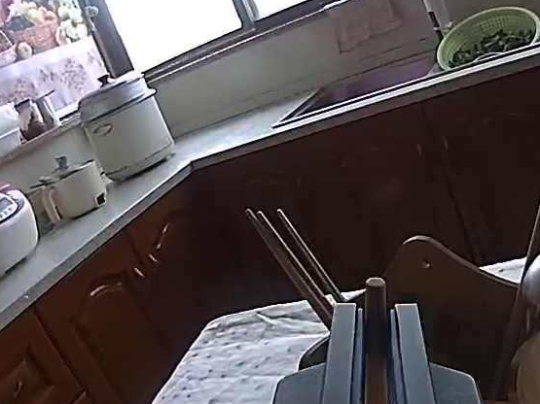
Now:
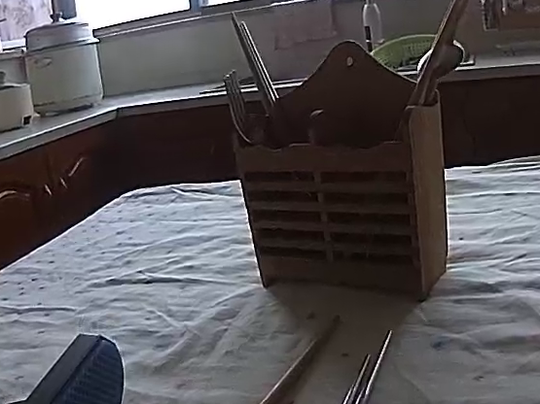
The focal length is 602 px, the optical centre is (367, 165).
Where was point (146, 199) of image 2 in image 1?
[234, 333]
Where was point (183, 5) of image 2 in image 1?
[234, 24]
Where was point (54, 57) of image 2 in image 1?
[114, 123]
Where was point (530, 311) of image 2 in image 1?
out of view
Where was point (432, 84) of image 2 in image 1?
[539, 303]
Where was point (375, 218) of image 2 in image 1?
out of view
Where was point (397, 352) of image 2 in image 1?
out of view
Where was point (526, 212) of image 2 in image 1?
out of view
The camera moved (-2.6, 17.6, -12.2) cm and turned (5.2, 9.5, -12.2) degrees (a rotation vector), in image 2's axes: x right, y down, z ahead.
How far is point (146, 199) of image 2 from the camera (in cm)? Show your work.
Same point in image 1: (234, 333)
Lens distortion: too large to triangulate
Depth by eye ~ 79.4 cm
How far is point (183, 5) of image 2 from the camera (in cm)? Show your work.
Same point in image 1: (234, 24)
Lens distortion: too large to triangulate
Depth by eye ~ 242.1 cm
